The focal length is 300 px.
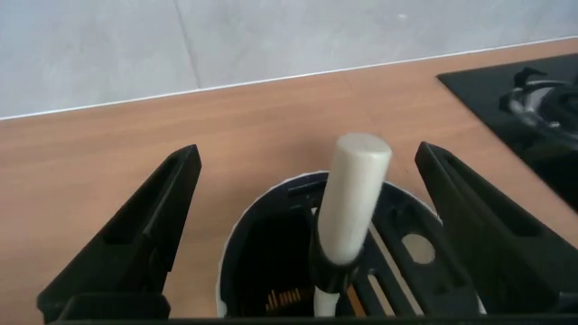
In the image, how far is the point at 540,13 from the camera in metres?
0.68

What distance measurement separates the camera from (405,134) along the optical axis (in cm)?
51.8

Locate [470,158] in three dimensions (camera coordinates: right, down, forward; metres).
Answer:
(0.300, -0.013, 0.484)

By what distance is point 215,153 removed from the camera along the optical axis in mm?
480

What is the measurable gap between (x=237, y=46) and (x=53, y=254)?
0.45 m

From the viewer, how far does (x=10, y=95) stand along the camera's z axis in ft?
1.83

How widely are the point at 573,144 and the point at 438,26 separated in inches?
13.69

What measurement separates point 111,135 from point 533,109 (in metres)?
0.78

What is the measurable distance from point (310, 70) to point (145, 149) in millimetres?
379

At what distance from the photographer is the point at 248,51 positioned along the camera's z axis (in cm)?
59.3

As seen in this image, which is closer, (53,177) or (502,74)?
(53,177)

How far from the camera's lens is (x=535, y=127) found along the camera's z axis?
1.749ft

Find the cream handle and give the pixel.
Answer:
[356,199]

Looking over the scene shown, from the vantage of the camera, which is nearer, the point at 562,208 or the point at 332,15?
the point at 562,208

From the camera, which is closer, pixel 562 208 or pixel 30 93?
pixel 562 208

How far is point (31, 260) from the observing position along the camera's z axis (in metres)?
0.36

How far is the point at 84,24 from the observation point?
49.4 centimetres

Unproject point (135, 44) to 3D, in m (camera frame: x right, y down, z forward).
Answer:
(-0.288, -0.225, 0.537)
